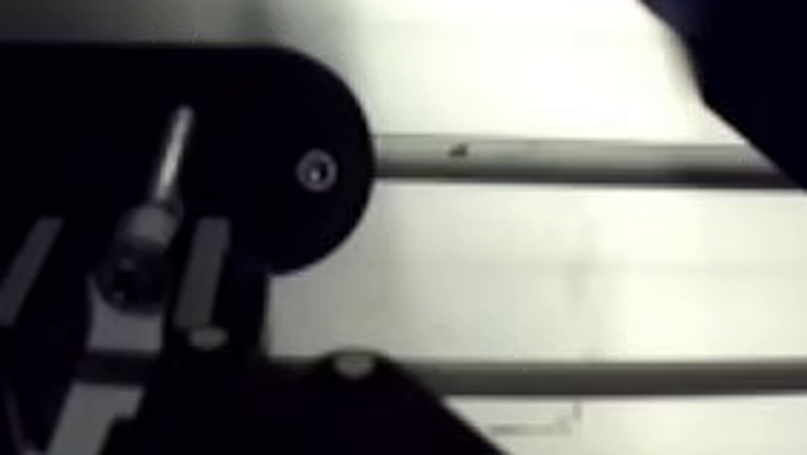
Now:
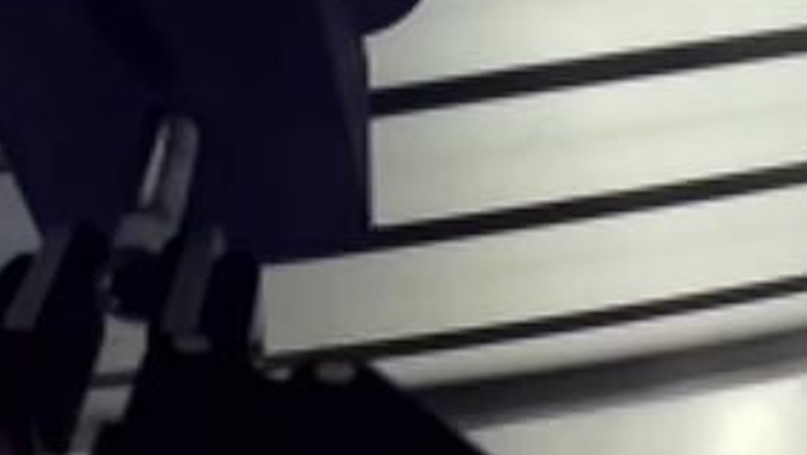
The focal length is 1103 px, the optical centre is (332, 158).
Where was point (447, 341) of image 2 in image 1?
out of view
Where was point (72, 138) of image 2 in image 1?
out of view
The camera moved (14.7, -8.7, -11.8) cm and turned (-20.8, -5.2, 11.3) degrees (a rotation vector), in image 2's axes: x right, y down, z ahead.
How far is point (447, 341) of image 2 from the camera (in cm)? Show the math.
In image 1: out of view, so can't triangulate
Estimated depth ≈ 37.1 cm
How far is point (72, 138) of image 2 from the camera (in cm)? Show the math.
In image 1: out of view, so can't triangulate
Estimated depth ≈ 22.6 cm
